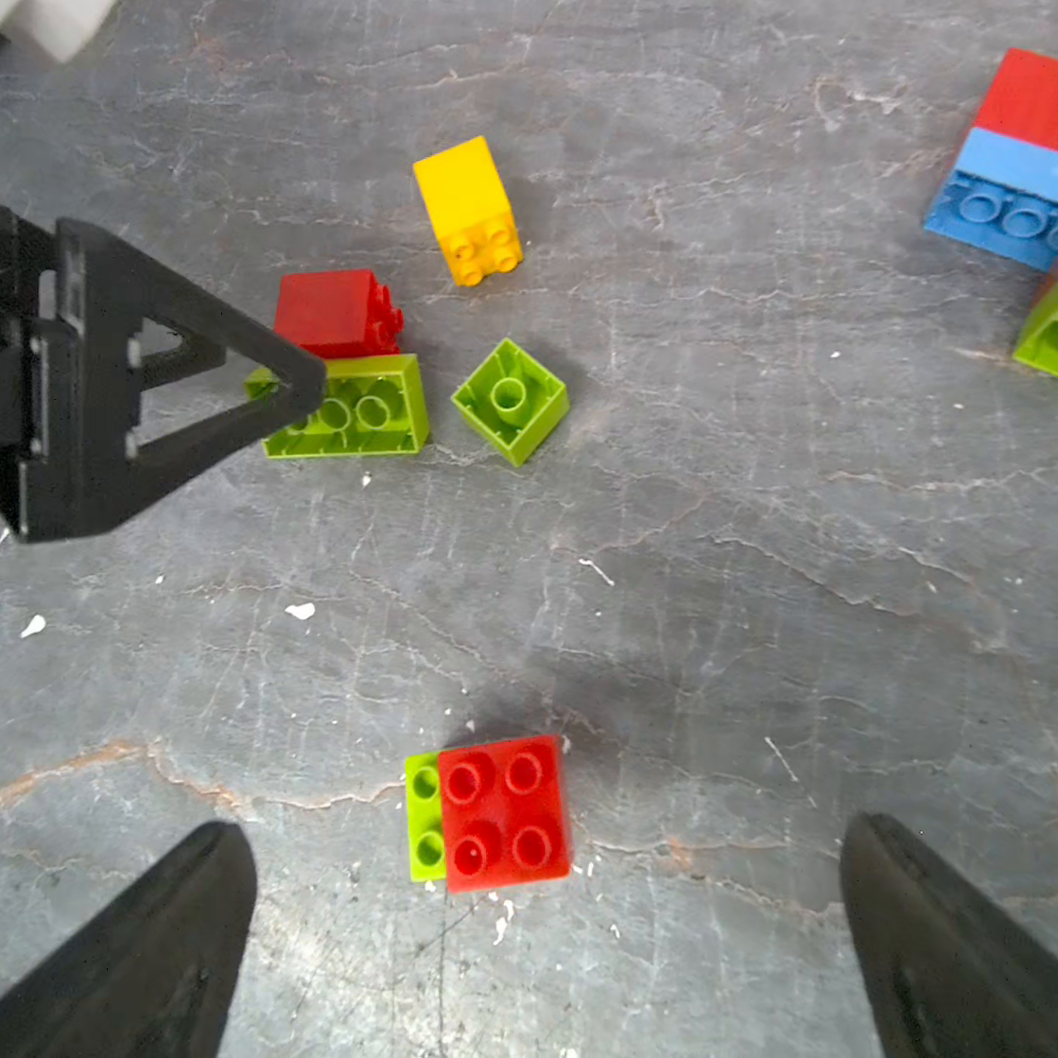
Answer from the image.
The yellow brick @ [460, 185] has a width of 31 mm.
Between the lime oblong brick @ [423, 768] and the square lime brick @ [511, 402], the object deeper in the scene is the square lime brick.
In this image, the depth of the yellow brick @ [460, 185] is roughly 260 mm.
